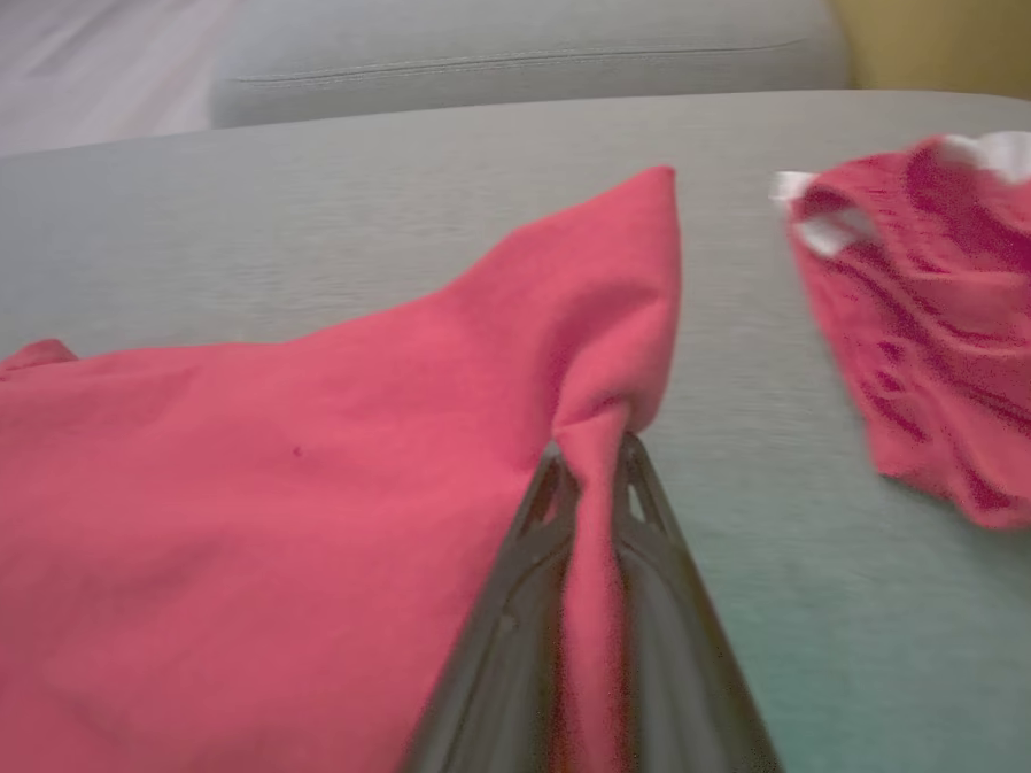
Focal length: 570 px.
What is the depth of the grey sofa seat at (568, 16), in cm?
47.6
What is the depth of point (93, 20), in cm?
144.1
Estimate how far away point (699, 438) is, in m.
0.17
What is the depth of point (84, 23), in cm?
142.6
